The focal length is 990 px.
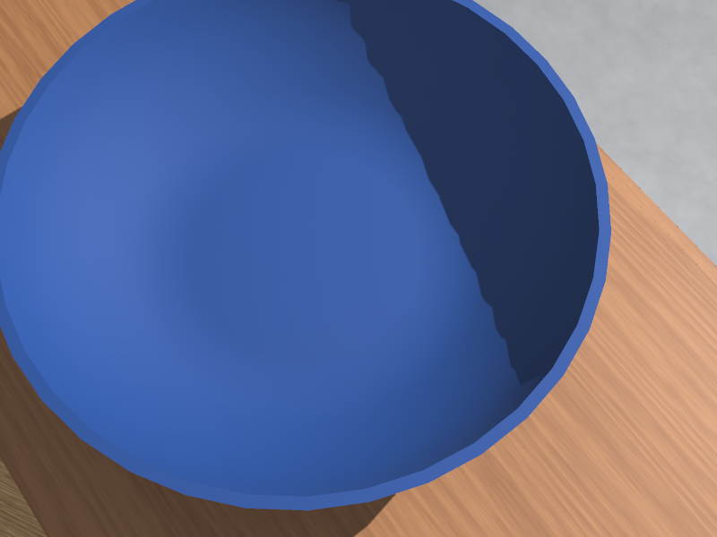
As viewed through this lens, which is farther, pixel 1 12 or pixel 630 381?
pixel 1 12

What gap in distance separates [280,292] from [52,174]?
0.224 feet

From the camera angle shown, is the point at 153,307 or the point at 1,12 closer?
the point at 153,307

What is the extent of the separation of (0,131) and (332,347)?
12.3 centimetres

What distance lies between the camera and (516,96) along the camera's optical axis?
27.3cm

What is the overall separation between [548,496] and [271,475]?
73 millimetres

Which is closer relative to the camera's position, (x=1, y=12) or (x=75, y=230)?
(x=75, y=230)

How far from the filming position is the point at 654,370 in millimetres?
267

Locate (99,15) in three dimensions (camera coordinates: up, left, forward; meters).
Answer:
(0.081, 0.083, 0.316)

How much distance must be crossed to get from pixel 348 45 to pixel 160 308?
94mm

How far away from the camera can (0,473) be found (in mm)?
849

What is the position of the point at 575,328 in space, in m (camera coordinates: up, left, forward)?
(-0.014, -0.051, 0.233)

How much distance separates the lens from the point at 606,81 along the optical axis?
184.3 centimetres

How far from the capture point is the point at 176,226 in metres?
0.280

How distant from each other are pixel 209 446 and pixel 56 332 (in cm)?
4.8

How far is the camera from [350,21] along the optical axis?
288 millimetres

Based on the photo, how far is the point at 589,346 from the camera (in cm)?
26.9

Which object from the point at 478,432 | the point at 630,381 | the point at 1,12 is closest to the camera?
the point at 478,432

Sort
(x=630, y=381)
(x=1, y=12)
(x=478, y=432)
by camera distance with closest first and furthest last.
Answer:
1. (x=478, y=432)
2. (x=630, y=381)
3. (x=1, y=12)

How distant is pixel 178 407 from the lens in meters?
0.249

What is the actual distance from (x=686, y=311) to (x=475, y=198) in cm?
6.6

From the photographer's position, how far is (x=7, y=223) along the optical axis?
0.248 m

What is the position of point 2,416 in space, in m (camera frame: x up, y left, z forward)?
(-0.039, 0.094, 0.260)
